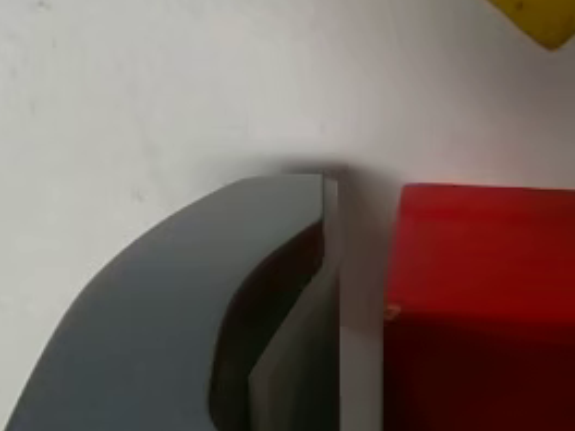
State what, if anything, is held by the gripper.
Nothing can be clearly seen held by the gripper, though a red object sits right beside the grey part.
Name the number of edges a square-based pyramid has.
A square-based pyramid has eight edges.
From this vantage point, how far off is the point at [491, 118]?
136 millimeters
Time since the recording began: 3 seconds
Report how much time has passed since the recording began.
3 seconds have passed since the recording began.
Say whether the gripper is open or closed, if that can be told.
It isn't clear from this view whether the gripper is open or closed.
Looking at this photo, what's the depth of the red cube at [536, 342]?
105 millimeters
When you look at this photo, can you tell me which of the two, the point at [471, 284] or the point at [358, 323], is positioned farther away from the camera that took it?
the point at [358, 323]
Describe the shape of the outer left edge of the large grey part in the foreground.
The outer left edge of the grey part is curved like an arc.
